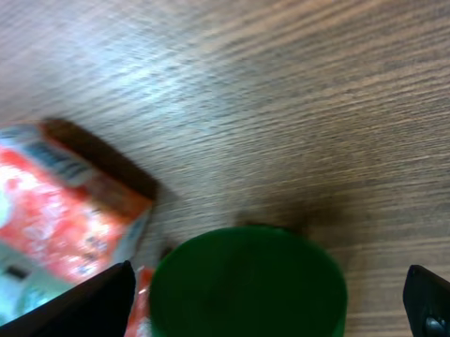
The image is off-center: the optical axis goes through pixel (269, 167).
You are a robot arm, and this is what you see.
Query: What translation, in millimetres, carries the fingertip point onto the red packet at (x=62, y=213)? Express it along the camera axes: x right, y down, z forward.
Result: (-87, -15, 32)
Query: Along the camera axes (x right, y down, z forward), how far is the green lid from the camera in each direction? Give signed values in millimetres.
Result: (-7, 37, 97)
